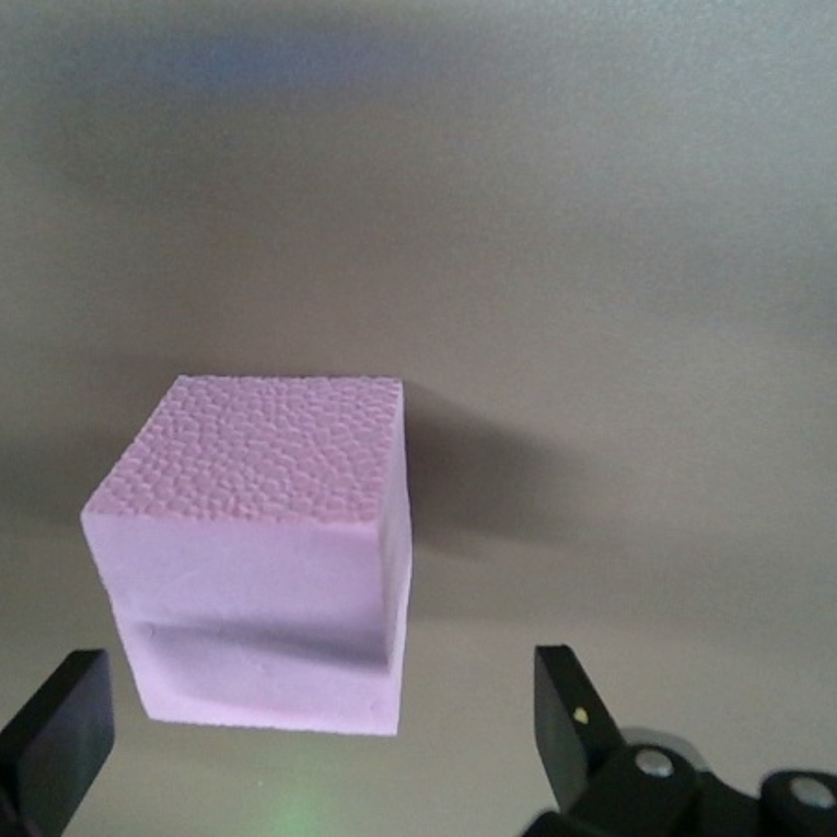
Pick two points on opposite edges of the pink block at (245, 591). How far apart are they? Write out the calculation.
Physical span: about 7.8 cm
Edges: (244, 724), (248, 377)
Apparent span = sqrt((248 - 244)^2 + (724 - 377)^2) = 347 px
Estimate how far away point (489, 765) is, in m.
0.248
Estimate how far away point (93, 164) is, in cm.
15.8
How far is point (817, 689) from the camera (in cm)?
21.3
